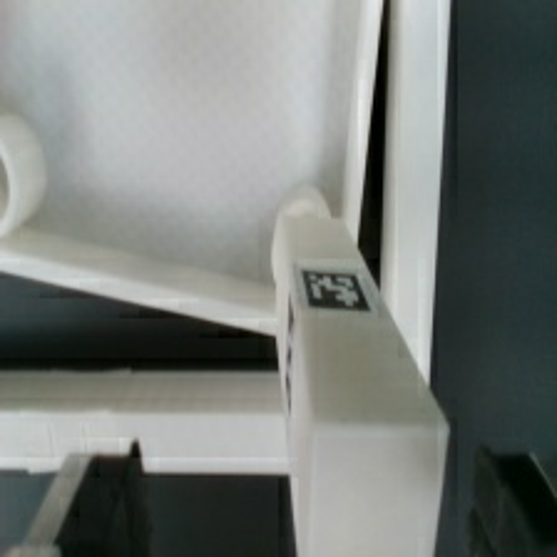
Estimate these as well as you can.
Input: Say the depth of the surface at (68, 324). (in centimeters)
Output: 24 cm.
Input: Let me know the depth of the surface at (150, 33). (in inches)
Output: 8 in.
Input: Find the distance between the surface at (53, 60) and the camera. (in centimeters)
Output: 21 cm.
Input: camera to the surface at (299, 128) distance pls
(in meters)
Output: 0.21 m.
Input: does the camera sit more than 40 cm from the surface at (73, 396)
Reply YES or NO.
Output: NO.
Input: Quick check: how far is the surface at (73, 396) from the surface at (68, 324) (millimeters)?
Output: 28 mm.
